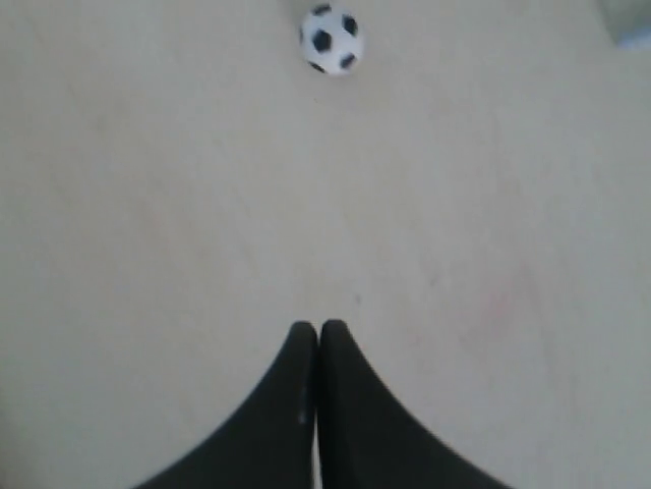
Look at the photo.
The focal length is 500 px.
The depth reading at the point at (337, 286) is 12.2 inches.
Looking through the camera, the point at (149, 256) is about 11.3 inches away.
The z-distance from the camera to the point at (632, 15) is 13.0 inches.
